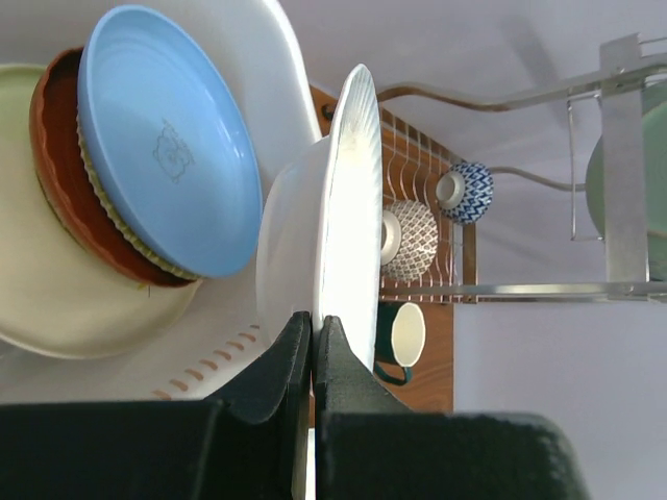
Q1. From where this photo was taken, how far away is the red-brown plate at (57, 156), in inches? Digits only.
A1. 8.5

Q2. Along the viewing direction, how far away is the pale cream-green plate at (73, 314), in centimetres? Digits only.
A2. 27.5

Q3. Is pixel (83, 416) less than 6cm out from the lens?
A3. Yes

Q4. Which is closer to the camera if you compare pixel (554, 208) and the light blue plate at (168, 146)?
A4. light blue plate at (168, 146)

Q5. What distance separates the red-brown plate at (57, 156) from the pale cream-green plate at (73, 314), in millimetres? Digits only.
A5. 114

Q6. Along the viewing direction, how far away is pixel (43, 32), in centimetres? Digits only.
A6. 31.9

